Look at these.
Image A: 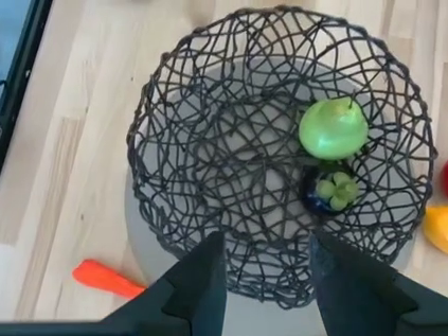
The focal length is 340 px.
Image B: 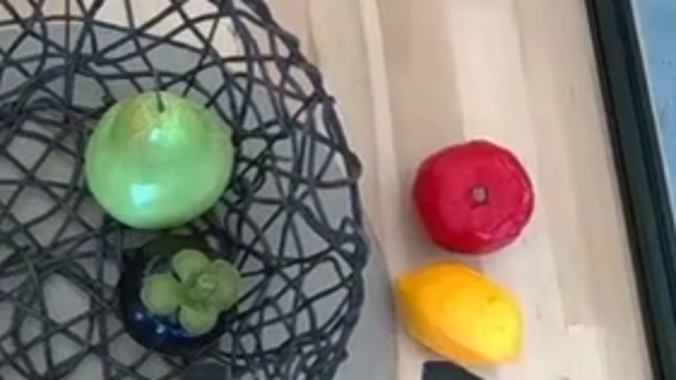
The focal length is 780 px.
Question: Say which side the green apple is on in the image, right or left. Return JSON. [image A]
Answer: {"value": "right"}

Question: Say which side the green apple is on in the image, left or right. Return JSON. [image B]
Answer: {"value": "left"}

